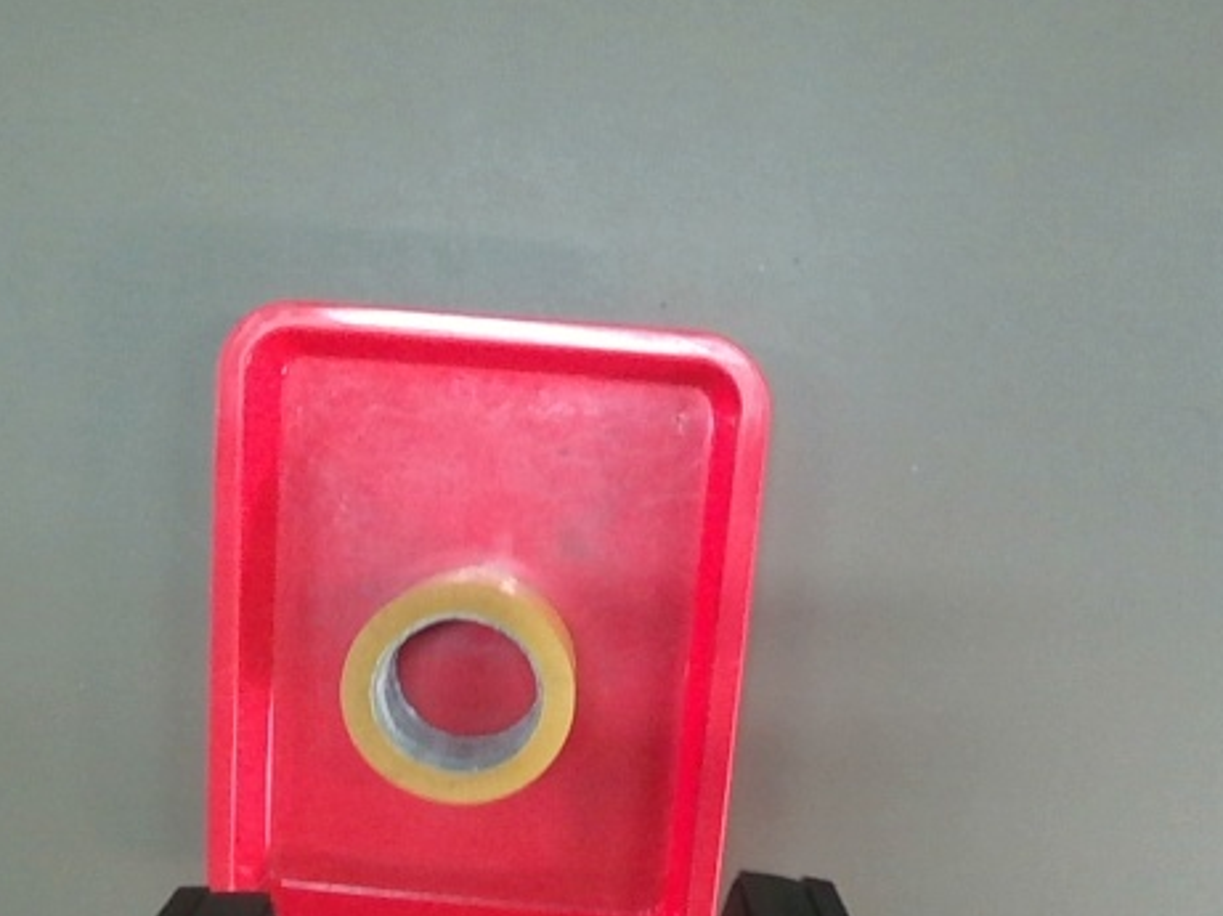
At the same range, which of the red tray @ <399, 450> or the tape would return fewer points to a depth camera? the tape
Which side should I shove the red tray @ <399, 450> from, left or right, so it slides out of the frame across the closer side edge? right
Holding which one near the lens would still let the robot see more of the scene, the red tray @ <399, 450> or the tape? the tape
